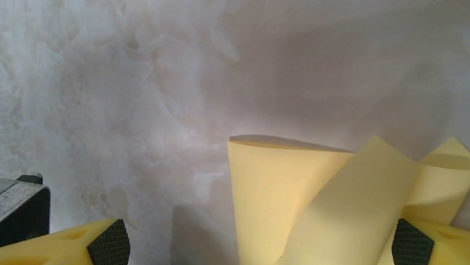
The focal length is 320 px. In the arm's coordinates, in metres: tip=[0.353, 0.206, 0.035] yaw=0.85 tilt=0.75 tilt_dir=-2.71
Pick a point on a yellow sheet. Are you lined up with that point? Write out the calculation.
Yellow sheet: pixel (318, 211)
Where the gripper would land if lowered vertically: (304, 207)
Offset right in the image ~ 0.006 m
Offset up in the image ~ 0.001 m
Image right, in the arm's axes = (cos(yaw), sin(yaw)) = (cos(0.85), sin(0.85)) = (0.660, 0.751)
Image up, in the arm's axes = (-sin(yaw), cos(yaw)) = (-0.751, 0.660)
Move = offset right * image right + offset up * image up = 0.006 * (0.660, 0.751) + 0.001 * (-0.751, 0.660) = (0.003, 0.005) m
New position = tip + move = (0.353, 0.206) + (0.003, 0.005) = (0.356, 0.211) m
Length of the move = sqrt(0.003**2 + 0.005**2) = 0.006 m
Lined up (within 0.02 m)? 0.006 < 0.02, so yes
